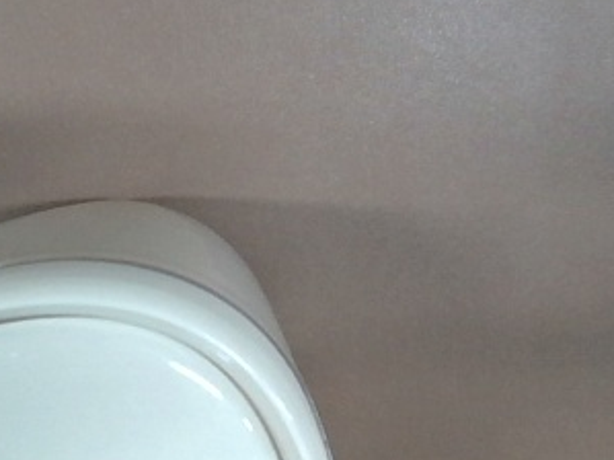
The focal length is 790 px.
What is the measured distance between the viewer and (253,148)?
27.1cm

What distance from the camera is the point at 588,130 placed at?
285mm

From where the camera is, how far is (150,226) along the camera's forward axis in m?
0.232

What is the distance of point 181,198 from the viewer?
0.271 meters

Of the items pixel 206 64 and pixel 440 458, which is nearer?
pixel 206 64

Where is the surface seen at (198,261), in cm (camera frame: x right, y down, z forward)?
(-2.9, 0.9, 21.1)

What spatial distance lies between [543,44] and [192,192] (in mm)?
132

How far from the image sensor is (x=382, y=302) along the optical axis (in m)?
0.288

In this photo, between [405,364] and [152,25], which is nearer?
[152,25]

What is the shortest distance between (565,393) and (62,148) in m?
0.208

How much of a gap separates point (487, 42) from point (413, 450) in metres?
0.154

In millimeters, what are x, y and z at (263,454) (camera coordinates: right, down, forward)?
(-8, 42, 146)

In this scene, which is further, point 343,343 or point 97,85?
point 343,343

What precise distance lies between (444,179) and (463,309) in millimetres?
49

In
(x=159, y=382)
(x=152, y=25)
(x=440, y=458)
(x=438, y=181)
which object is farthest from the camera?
(x=440, y=458)

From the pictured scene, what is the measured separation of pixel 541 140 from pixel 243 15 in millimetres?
114

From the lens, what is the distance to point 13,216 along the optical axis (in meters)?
0.265

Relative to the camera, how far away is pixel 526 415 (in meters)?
0.305

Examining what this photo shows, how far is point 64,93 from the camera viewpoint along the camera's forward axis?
260mm

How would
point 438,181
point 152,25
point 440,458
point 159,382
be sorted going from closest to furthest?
point 159,382 → point 152,25 → point 438,181 → point 440,458

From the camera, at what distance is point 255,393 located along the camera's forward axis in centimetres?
14.7

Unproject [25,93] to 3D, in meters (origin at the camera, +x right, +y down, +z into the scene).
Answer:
(-0.091, -0.044, 0.258)

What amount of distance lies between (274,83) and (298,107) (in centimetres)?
1.2
